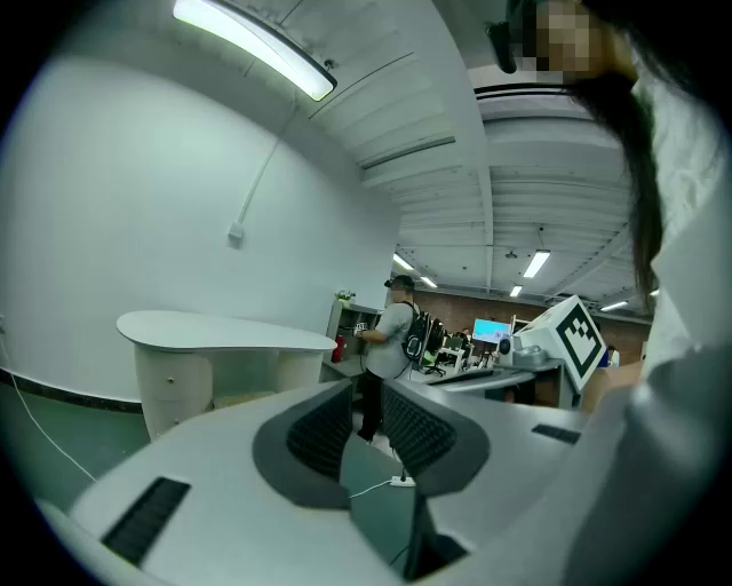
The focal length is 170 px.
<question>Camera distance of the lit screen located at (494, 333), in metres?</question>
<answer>4.34</answer>
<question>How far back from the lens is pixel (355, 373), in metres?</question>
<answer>1.42</answer>
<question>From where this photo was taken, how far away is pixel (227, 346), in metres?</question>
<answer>0.56</answer>
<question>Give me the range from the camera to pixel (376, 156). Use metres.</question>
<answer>1.58</answer>
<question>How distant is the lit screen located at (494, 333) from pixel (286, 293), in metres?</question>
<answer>5.47</answer>
